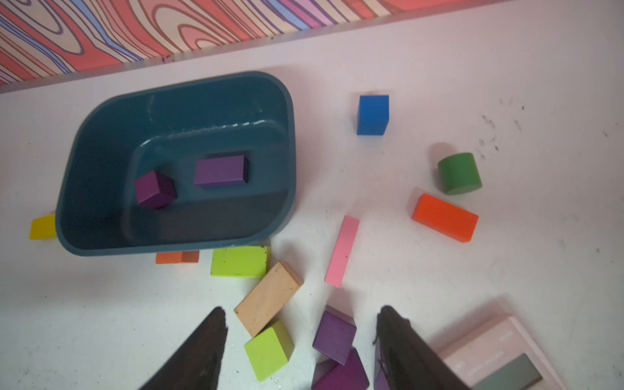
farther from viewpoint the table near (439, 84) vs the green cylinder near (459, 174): the table
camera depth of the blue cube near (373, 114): 231 mm
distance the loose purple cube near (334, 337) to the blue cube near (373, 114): 203 mm
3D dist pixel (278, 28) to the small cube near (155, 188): 283 mm
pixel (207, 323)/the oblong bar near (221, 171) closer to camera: pixel (207, 323)
